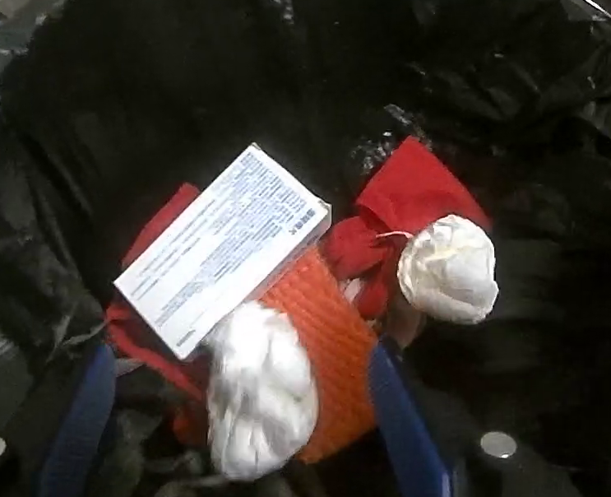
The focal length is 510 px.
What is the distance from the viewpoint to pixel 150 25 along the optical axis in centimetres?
21.3

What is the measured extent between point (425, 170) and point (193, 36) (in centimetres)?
15.9

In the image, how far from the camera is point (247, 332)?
21.9 centimetres

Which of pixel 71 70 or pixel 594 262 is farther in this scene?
pixel 594 262

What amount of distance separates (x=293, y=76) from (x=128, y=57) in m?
0.100

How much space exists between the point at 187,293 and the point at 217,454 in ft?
0.256

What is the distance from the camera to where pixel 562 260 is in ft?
0.802

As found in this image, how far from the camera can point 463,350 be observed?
26.5 centimetres

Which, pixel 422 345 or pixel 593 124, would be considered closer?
pixel 593 124

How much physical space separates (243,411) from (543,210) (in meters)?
0.189

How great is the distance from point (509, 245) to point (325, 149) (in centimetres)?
12.7

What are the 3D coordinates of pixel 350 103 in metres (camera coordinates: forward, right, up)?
(0.313, 0.030, 0.092)

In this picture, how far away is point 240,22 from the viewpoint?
0.242 meters

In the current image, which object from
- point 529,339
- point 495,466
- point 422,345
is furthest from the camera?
point 422,345

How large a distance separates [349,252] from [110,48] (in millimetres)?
169

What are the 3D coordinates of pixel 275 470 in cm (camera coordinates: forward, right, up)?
(21.2, -1.1, -10.0)

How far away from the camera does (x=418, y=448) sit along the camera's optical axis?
8.5 centimetres

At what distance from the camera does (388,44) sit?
29.1 centimetres

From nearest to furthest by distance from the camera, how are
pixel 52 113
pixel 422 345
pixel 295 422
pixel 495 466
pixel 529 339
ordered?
pixel 495 466 → pixel 52 113 → pixel 295 422 → pixel 529 339 → pixel 422 345

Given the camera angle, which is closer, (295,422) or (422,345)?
(295,422)

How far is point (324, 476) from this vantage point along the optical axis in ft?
0.717

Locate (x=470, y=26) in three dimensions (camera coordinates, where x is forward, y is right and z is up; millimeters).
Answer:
(268, 101, 128)

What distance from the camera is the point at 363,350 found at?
0.829ft
